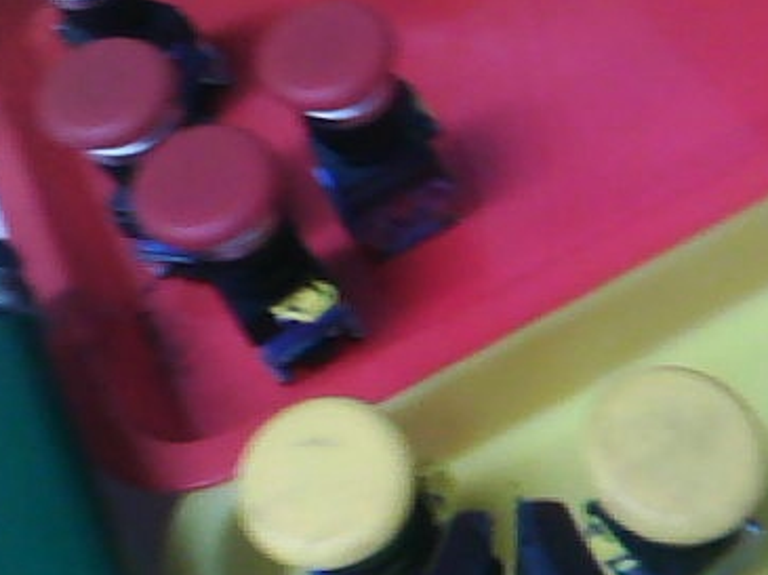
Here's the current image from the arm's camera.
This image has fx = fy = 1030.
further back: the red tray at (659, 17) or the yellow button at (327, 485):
the red tray
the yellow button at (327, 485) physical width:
3.8 cm
